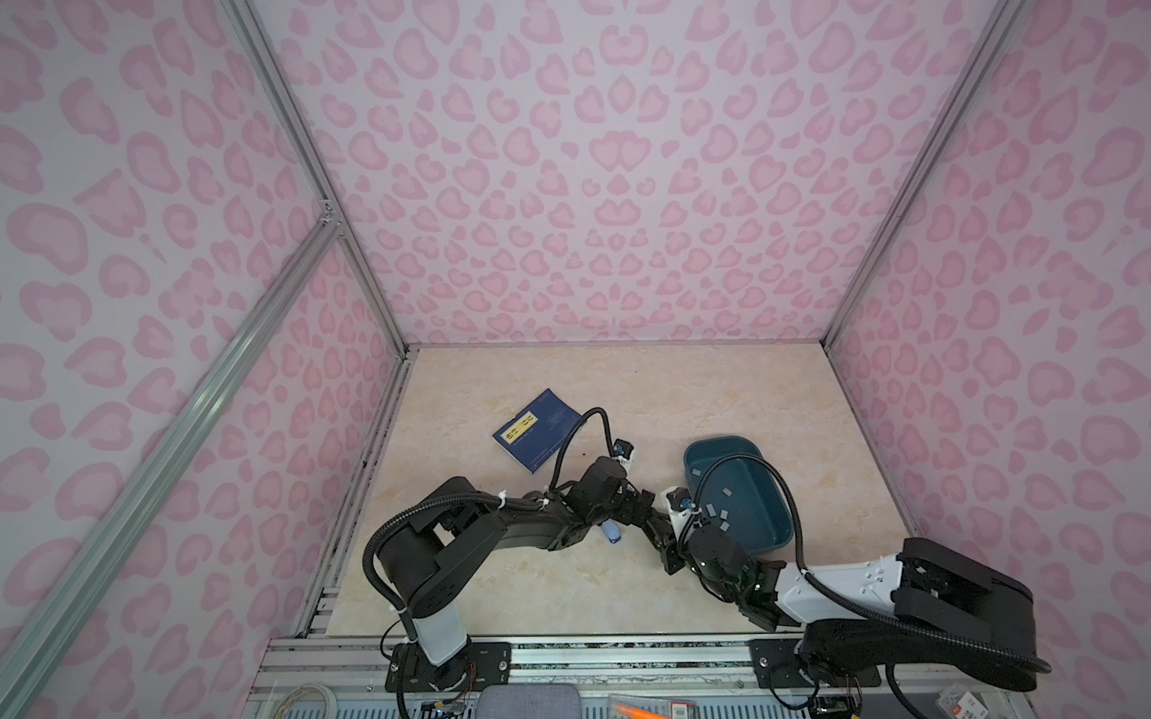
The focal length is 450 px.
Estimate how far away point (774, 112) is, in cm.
83.5
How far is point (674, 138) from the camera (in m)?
0.871
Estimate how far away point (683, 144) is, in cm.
88.2
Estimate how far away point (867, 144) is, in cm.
87.2
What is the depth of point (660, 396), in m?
1.125
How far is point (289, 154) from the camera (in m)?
0.837
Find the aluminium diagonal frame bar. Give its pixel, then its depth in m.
(238, 359), 0.673 m
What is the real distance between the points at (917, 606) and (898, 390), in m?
0.715
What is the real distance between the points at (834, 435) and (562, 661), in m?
0.766
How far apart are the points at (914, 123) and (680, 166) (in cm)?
43.3
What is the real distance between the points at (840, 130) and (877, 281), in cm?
38.0
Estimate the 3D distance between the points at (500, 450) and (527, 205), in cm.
54.2
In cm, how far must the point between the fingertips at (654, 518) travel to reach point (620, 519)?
7.2
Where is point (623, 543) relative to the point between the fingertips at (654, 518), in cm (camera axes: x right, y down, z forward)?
-5.6, 5.9, 3.4
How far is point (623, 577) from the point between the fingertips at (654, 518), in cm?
12.3
